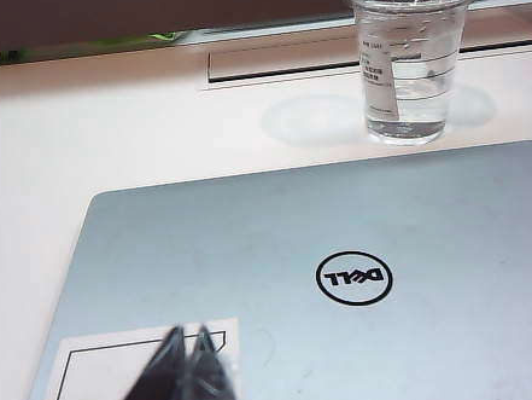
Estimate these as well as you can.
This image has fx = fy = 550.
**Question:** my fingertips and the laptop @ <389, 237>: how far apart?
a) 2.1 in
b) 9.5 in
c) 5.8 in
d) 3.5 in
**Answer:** b

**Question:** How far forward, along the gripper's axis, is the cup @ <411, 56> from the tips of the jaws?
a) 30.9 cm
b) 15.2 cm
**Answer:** a

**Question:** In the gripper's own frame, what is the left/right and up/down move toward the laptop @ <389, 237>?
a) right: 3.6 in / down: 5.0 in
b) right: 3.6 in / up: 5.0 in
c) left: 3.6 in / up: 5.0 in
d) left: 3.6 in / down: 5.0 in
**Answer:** a

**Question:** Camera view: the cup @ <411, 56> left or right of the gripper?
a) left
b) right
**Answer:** b

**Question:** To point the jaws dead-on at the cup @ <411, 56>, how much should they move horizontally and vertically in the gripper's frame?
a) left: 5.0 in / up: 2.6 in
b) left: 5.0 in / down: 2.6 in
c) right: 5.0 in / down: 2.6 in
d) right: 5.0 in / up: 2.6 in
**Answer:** c

